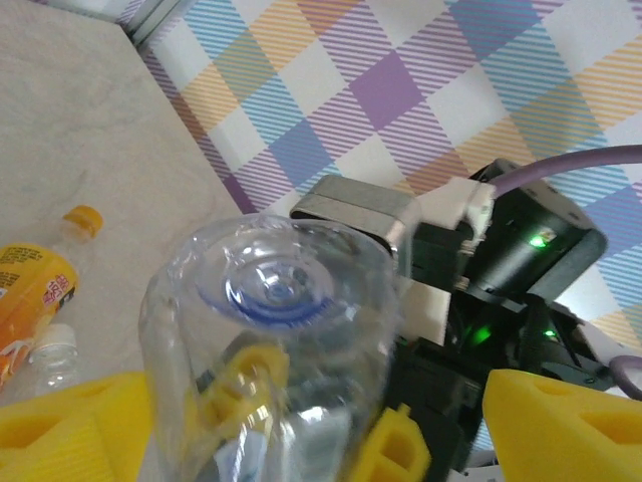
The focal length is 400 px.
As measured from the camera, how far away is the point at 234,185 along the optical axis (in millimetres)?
744

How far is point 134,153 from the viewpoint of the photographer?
528 millimetres

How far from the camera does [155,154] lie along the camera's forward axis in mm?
563

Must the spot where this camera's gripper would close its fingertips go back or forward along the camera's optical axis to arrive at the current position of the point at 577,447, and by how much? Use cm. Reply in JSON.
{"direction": "back", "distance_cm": 3.0}

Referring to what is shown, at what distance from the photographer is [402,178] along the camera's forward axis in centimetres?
64.8

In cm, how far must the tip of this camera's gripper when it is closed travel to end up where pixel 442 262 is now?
7.8

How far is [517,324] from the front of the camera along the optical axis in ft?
0.704

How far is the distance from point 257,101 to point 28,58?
328mm

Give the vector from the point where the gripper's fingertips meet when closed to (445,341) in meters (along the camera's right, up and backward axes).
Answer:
(0.063, -0.014, -0.100)

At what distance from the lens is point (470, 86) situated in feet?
1.898

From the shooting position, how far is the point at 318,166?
68.5cm

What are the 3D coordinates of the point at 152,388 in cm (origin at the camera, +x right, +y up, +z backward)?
(-3.8, -3.4, -9.1)

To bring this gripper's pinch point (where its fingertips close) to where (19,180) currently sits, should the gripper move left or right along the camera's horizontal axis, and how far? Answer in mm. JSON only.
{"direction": "left", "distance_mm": 287}

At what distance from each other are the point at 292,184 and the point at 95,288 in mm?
396

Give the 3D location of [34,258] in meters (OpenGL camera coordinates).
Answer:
(-0.211, -0.012, -0.293)

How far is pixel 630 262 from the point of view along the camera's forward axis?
56.9 cm

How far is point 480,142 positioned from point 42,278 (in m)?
0.578

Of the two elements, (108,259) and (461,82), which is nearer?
(108,259)

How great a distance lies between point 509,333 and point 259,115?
0.583m

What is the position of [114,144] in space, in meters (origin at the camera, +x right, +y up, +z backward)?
(-0.258, 0.126, -0.503)

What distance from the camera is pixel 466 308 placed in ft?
0.724

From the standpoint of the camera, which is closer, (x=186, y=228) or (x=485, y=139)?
(x=186, y=228)

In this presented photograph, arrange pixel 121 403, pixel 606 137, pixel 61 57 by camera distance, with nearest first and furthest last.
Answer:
1. pixel 121 403
2. pixel 61 57
3. pixel 606 137

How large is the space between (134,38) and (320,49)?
331 millimetres

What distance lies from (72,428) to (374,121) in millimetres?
629

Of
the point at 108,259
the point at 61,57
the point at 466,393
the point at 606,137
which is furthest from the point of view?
the point at 606,137

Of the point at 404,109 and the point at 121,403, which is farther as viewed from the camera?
the point at 404,109
